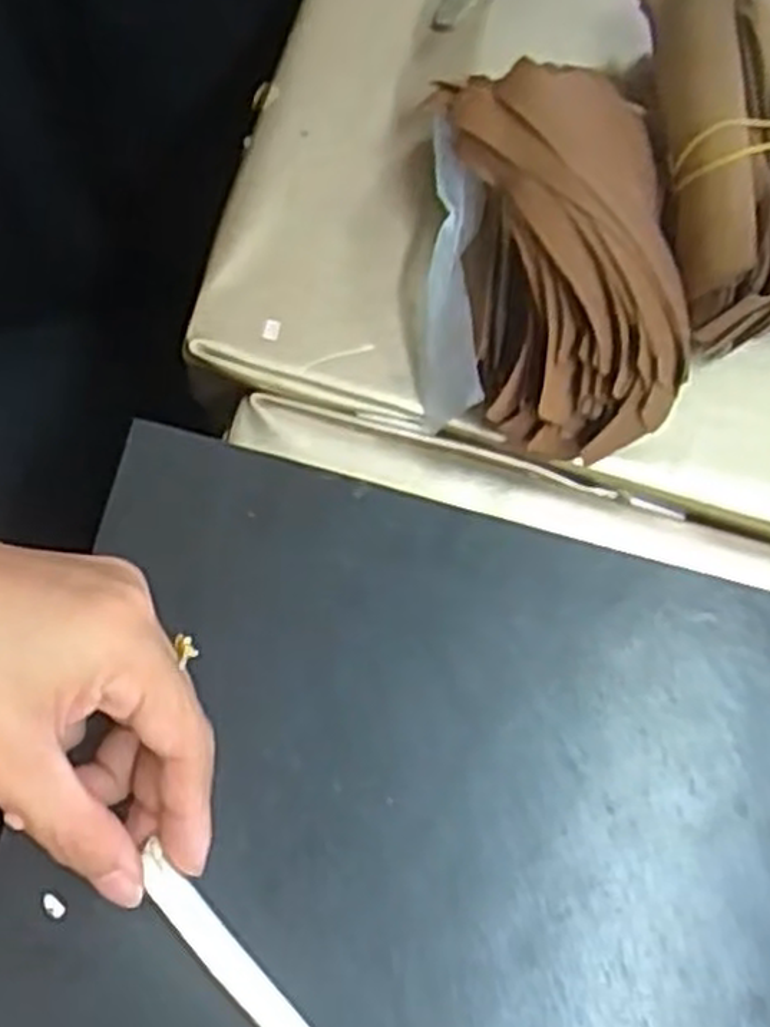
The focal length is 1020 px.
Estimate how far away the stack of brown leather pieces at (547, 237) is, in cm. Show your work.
Edge pixels: (529, 59), (587, 465)
Actual span ≈ 14.0 cm
Span in pixels = √((587 − 529)² + (465 − 59)²) = 410 px
Distance from the camera = focal length × actual span / span in pixels = 1020 × 14.0 / 410 = 34.8 cm
